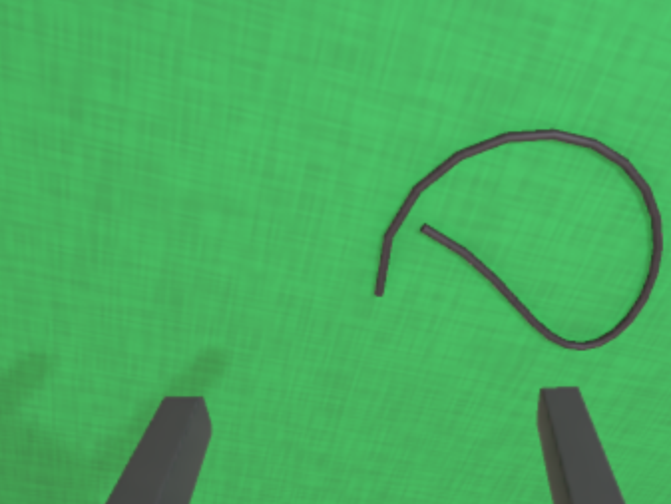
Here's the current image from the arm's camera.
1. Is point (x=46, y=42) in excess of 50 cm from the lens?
Nope
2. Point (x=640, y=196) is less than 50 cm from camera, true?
Yep
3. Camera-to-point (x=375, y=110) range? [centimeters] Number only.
25.7
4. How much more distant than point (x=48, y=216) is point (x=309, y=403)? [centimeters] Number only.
6.1
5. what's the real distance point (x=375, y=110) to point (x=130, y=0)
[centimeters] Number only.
10.2
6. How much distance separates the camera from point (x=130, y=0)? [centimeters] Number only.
24.2
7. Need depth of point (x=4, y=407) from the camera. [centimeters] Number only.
38.5
